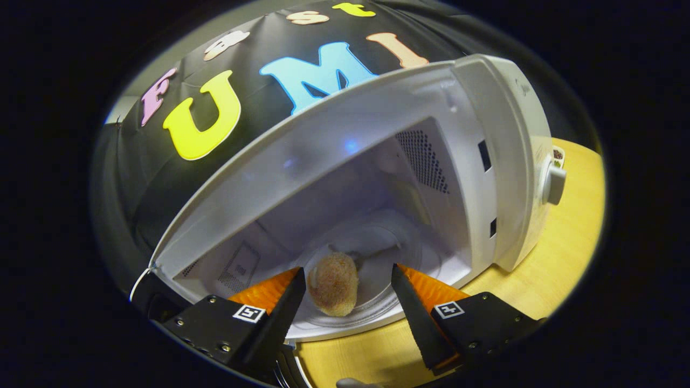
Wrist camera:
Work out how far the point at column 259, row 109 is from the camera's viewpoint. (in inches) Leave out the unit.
15.7
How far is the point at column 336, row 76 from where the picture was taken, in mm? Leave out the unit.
423
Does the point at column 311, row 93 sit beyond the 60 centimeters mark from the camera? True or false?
false
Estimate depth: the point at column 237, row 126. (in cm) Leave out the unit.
39.7
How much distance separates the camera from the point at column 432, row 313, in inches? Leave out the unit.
2.5
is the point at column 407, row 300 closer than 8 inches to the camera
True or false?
true
